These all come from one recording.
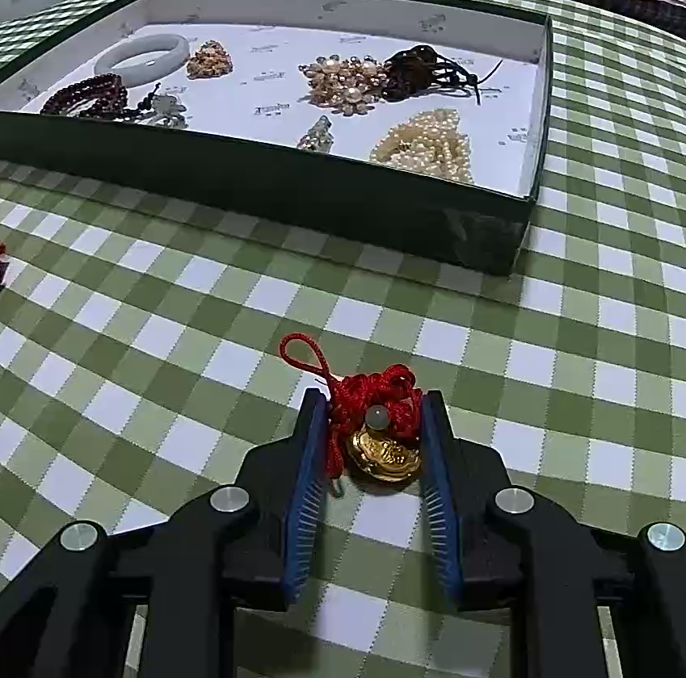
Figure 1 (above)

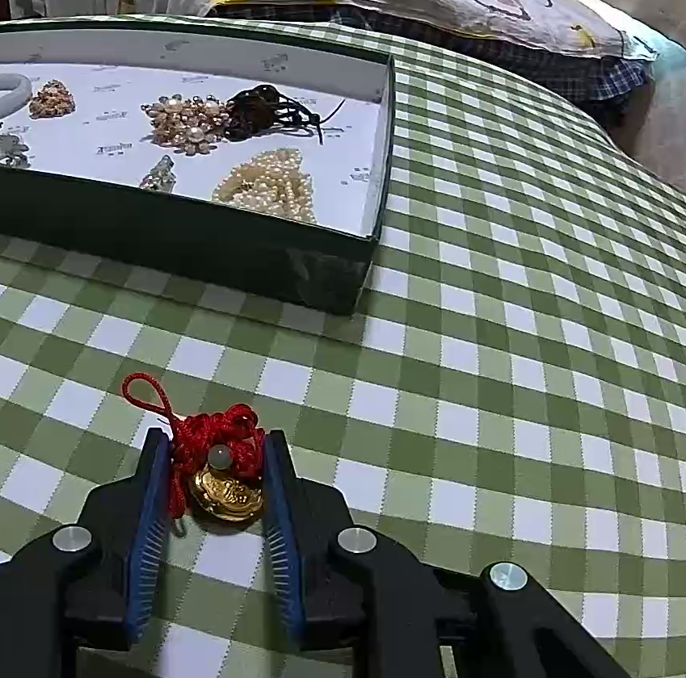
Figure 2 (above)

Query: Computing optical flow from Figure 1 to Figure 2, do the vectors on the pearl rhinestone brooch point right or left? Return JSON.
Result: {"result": "left"}
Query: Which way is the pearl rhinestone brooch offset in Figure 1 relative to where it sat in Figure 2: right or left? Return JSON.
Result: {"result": "right"}
